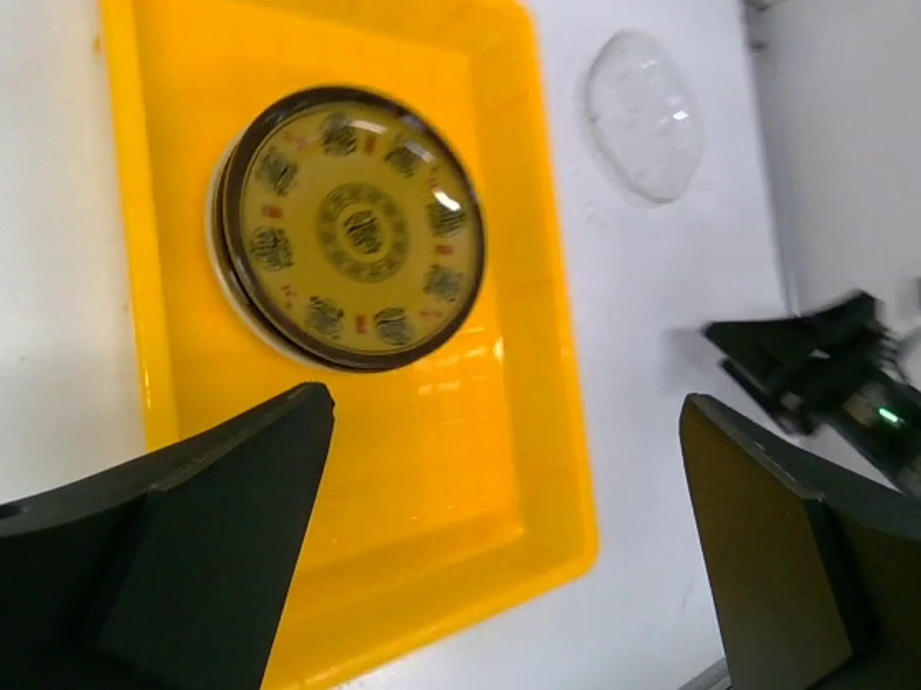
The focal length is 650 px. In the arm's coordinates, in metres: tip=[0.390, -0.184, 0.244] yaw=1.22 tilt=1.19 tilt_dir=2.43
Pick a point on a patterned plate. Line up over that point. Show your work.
Patterned plate: pixel (350, 228)
Spot straight below the gripper: (208, 419)
Offset right in the picture ≈ 0.052 m
Offset up in the picture ≈ 0.102 m
Picture right, in the arm's axes = (cos(yaw), sin(yaw)) = (cos(1.22), sin(1.22)) = (0.344, 0.939)
Picture up, in the arm's axes = (-sin(yaw), cos(yaw)) = (-0.939, 0.344)
Move = offset right * picture right + offset up * picture up = 0.052 * (0.344, 0.939) + 0.102 * (-0.939, 0.344) = (-0.078, 0.084) m
Goal = tip + move = (0.390, -0.184) + (-0.078, 0.084) = (0.312, -0.100) m
Length of the move = sqrt((-0.078)^2 + 0.084^2) = 0.115 m
Lined up before the move (within 0.02 m)? 0.115 >= 0.02, so no
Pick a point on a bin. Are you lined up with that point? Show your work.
Bin: pixel (495, 487)
Spot straight below the gripper: (208, 419)
Offset right in the picture ≈ 0.183 m
Offset up in the picture ≈ -0.041 m
Picture right, in the arm's axes = (cos(yaw), sin(yaw)) = (cos(1.22), sin(1.22)) = (0.344, 0.939)
Picture up, in the arm's axes = (-sin(yaw), cos(yaw)) = (-0.939, 0.344)
Move = offset right * picture right + offset up * picture up = 0.183 * (0.344, 0.939) + (-0.041) * (-0.939, 0.344) = (0.101, 0.158) m
Goal = tip + move = (0.390, -0.184) + (0.101, 0.158) = (0.491, -0.026) m
Length of the move = sqrt(0.101^2 + 0.158^2) = 0.188 m
Lined up (within 0.02 m)? 0.188 >= 0.02, so no
